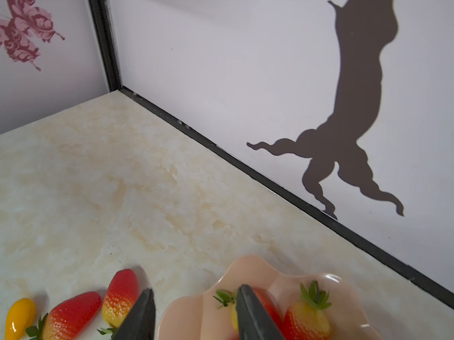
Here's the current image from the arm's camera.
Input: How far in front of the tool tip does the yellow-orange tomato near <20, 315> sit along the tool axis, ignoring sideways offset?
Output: 9.1 cm
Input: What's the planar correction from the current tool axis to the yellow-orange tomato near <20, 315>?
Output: 19.4 cm to the left and 15.2 cm down
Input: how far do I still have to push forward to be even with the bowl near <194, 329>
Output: 7.2 cm
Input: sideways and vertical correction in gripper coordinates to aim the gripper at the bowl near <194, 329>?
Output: 0.4 cm to the left and 14.1 cm down
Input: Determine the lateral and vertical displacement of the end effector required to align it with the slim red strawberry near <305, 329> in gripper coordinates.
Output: 10.3 cm to the right and 13.2 cm down
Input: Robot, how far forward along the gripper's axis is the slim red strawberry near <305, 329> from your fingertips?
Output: 6.8 cm
